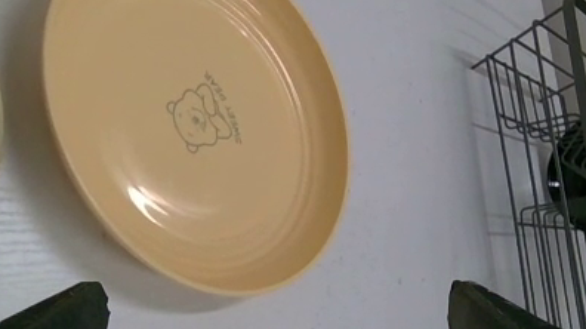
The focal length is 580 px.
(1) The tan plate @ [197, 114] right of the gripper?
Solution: Nope
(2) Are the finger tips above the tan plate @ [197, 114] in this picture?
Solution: Nope
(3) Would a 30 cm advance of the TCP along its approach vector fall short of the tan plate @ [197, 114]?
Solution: Nope
